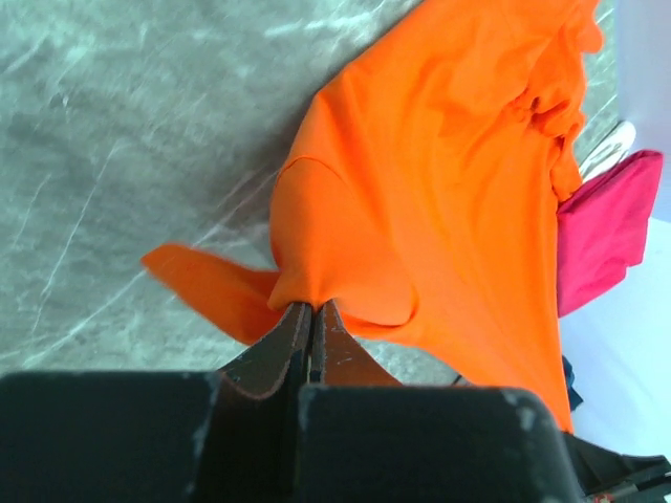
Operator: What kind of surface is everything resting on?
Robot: It's a grey surface with pale, marble-like veins.
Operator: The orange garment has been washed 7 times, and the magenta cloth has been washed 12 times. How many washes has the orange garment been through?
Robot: 7 washes
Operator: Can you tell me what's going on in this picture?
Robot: A dark gripper is at a piece of bright orange fabric spread over a grey veined surface, with a magenta cloth off to the right.
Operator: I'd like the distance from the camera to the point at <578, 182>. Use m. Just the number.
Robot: 0.584
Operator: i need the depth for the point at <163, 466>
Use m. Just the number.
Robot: 0.029
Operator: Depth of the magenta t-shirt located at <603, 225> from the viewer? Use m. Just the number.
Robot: 0.620
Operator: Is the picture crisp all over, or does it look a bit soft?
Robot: A bit soft and hazy
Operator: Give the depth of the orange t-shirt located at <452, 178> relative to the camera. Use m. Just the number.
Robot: 0.408
